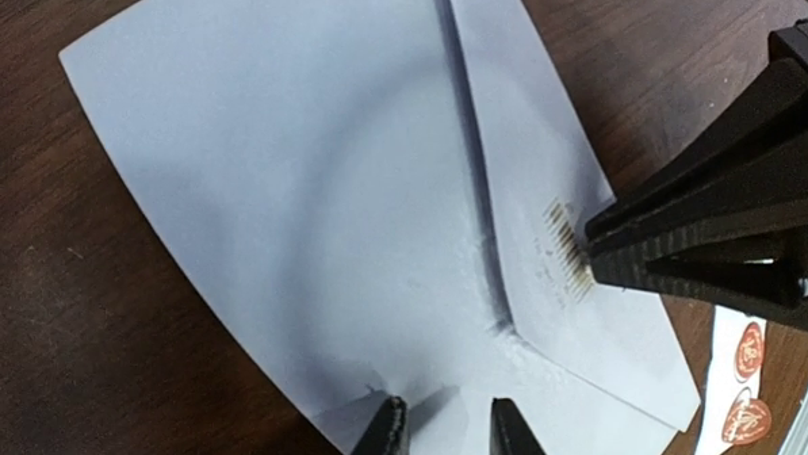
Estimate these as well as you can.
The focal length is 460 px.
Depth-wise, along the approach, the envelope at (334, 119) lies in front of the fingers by 3.3 cm.
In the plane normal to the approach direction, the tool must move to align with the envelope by 2.6 cm left and 5.8 cm up.
